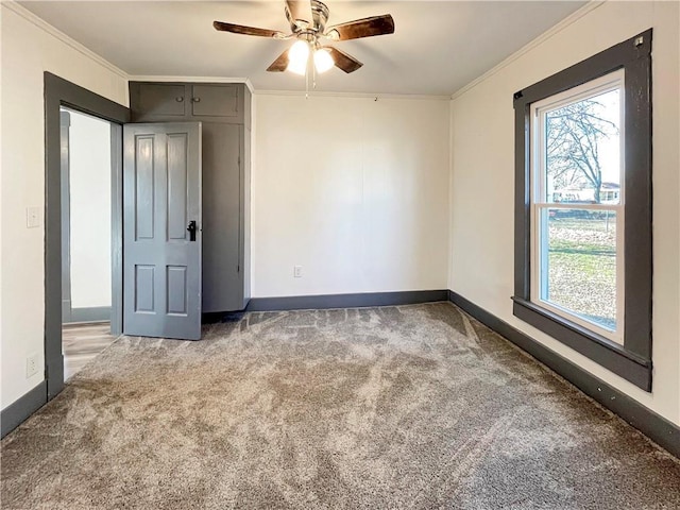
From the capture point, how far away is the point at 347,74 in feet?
12.2

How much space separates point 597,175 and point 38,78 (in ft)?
11.8

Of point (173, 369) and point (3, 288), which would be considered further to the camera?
point (173, 369)

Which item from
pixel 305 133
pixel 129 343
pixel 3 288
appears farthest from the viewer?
pixel 305 133

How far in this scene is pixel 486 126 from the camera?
3.82 meters

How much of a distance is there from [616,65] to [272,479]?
2869mm

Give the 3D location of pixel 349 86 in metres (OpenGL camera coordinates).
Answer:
(0.10, 1.79, -4.11)

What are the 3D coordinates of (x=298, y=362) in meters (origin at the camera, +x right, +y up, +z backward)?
(-0.33, -0.85, -3.04)

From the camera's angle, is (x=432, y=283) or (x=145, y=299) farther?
(x=432, y=283)

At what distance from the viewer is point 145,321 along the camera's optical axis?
362 cm

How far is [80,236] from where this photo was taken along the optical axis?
162 inches

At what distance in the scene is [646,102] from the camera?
80.0 inches

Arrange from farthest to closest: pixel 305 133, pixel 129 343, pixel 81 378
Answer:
pixel 305 133
pixel 129 343
pixel 81 378

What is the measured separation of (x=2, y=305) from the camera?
215 cm

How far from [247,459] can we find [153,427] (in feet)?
2.12

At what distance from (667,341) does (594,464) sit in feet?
2.41

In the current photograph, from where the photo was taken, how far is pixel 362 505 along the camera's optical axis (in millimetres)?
1590

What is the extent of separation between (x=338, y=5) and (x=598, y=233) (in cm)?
220

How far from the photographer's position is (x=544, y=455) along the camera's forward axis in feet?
6.24

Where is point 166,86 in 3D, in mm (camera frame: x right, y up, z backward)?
(-1676, 1624, -3729)

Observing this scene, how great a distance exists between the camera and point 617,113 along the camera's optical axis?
2330 millimetres

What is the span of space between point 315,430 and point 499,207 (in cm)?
262

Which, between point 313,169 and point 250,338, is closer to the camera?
point 250,338
